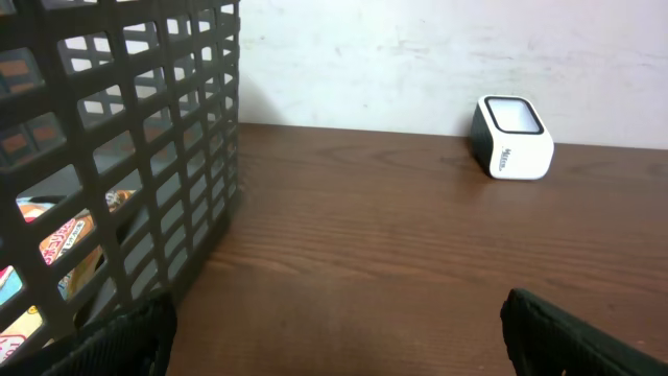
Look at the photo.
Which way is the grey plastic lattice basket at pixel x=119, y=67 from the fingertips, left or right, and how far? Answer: 0.099 meters left.
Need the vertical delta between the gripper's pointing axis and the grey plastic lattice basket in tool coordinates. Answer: 0.054 meters up.
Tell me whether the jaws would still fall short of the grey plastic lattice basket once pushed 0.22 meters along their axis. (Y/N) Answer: N.
